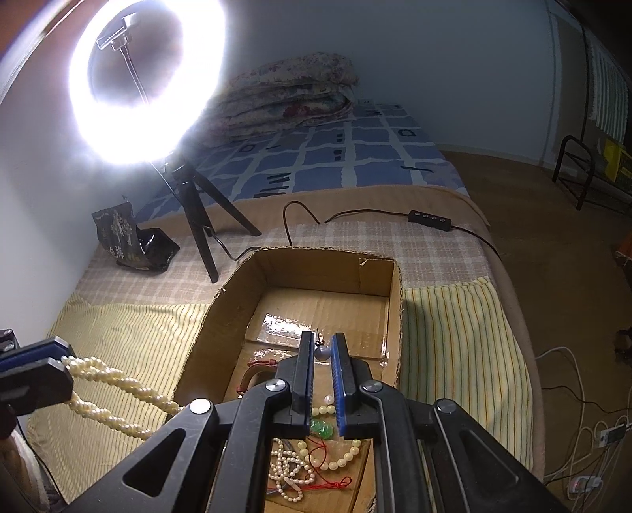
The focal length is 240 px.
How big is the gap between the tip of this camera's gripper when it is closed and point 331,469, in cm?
12.8

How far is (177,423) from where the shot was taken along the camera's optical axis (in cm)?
5.3

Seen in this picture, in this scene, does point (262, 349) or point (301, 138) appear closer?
point (262, 349)

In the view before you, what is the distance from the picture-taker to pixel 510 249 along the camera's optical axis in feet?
2.363

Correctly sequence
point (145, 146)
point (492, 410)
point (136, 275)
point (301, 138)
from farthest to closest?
point (301, 138) → point (136, 275) → point (145, 146) → point (492, 410)

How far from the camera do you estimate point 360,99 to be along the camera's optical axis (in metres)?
1.127

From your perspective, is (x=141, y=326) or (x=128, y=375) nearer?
(x=128, y=375)

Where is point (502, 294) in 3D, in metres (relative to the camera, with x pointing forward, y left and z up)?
(0.250, -0.241, -0.027)

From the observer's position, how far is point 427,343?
0.223 meters

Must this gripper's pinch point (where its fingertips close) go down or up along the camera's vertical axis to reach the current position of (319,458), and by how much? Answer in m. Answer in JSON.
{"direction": "down", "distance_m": 0.122}

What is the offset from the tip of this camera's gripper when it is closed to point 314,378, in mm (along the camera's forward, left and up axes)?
(92, 4, -65)

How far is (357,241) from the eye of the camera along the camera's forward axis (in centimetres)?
34.5

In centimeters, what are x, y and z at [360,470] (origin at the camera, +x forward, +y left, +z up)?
(15.2, -3.5, -16.6)

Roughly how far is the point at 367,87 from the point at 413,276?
52.67 inches

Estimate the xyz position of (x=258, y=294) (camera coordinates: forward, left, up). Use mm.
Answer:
(292, 73, -25)

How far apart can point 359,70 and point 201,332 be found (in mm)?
1474

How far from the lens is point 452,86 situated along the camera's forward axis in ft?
3.095

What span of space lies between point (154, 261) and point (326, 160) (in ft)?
1.590

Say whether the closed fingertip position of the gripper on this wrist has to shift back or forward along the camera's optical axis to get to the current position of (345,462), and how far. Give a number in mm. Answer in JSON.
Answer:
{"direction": "forward", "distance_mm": 27}

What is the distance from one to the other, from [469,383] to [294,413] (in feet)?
0.658

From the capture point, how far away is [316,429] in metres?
0.182

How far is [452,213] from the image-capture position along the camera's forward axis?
1.173ft

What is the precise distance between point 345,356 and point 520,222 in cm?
116.8

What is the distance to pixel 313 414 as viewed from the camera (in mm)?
195

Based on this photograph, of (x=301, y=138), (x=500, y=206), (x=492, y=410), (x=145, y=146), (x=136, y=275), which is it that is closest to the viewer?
(x=492, y=410)

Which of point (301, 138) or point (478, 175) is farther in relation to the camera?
point (478, 175)
